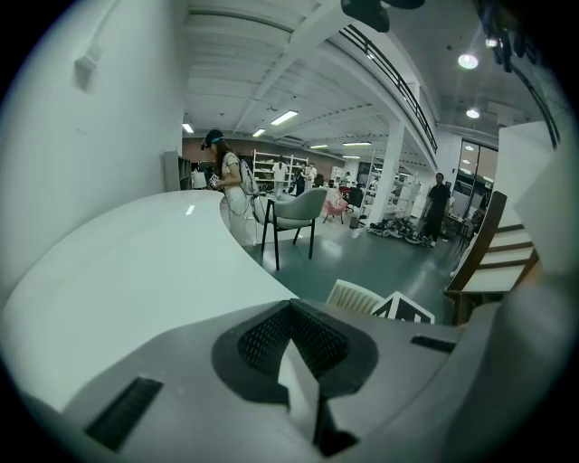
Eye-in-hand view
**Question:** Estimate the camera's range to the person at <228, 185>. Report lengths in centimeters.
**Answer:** 132.5

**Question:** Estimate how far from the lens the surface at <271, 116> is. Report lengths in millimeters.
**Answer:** 3263

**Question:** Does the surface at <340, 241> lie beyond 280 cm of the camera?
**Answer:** no

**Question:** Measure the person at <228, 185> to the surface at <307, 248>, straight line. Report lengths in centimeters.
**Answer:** 117.6

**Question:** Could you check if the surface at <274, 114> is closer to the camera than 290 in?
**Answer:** yes

